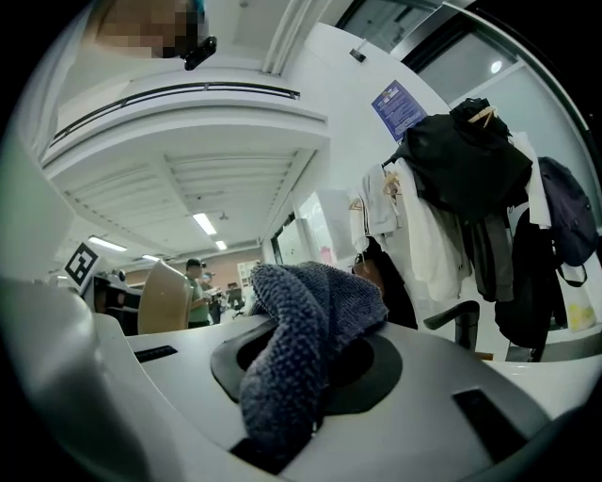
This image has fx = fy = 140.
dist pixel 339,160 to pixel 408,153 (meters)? 0.975 m
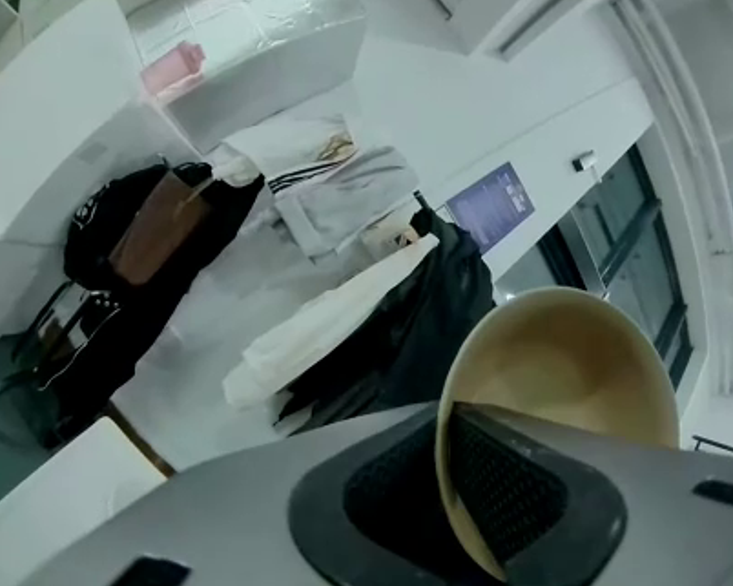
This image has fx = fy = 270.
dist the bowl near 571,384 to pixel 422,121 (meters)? 1.245 m
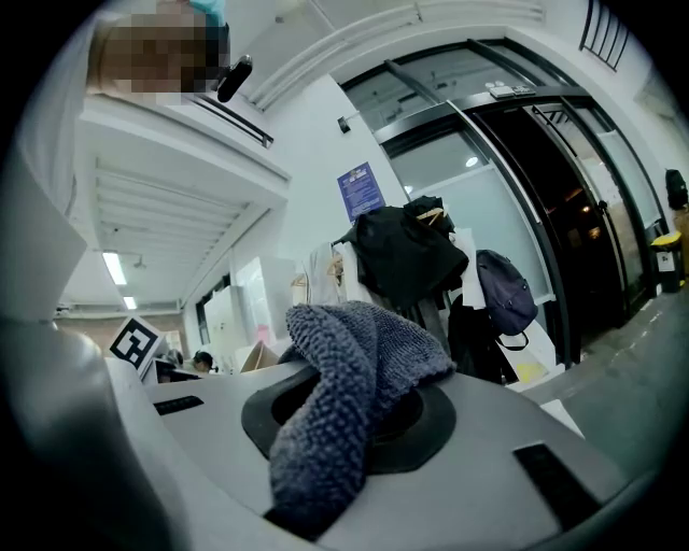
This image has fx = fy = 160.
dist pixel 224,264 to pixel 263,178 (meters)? 1.873 m
